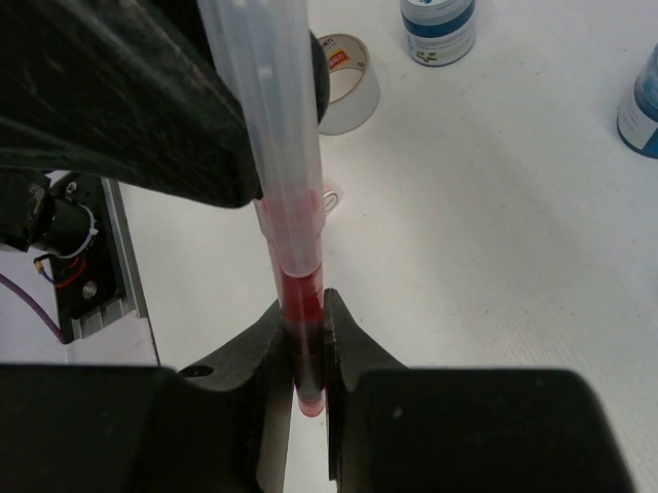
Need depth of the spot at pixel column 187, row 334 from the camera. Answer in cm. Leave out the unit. 39.5
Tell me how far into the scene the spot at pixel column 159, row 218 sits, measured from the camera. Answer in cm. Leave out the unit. 45.2
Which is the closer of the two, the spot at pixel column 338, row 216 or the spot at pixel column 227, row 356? spot at pixel column 227, row 356
